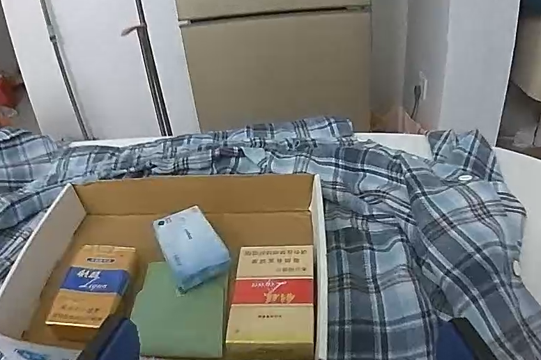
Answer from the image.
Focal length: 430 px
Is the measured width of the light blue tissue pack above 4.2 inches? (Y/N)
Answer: N
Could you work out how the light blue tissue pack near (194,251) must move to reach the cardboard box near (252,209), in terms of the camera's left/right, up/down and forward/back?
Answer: Right by 1.5 inches, then up by 1.2 inches, then forward by 3.0 inches
